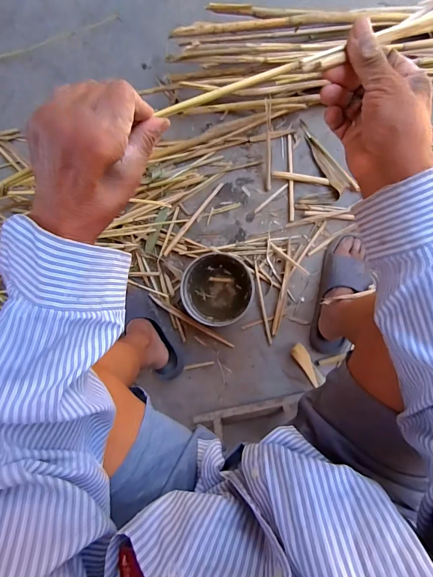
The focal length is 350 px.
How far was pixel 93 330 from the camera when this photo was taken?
0.998 ft

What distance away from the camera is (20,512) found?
0.26 m

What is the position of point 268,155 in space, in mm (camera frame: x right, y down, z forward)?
(118, -301, 786)

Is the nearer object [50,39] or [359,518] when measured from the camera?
[359,518]

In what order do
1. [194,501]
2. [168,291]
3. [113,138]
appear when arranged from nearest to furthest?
[113,138], [194,501], [168,291]

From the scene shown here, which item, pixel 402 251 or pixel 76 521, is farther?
pixel 402 251

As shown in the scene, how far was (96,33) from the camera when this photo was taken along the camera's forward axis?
0.84 meters

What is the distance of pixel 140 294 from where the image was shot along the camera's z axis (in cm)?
82.1

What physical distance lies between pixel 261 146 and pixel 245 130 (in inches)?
1.98

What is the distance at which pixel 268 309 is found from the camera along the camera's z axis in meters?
0.82

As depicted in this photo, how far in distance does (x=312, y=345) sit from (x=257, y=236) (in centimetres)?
29.0

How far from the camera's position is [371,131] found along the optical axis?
28.5 cm

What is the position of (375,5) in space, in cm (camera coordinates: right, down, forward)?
(36.5, -65.2, 79.7)

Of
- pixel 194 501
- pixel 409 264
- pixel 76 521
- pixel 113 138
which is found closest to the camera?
pixel 113 138

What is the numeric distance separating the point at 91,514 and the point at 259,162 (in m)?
0.75

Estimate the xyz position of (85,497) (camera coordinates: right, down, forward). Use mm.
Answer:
(-103, 164, 272)

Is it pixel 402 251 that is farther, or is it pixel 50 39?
pixel 50 39

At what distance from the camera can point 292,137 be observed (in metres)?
0.81

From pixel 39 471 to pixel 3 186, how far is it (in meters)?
0.23

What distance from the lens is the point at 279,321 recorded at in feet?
2.69

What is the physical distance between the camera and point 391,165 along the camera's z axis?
11.02 inches

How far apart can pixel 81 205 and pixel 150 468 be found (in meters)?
0.34

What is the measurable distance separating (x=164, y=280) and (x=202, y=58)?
19.09 inches
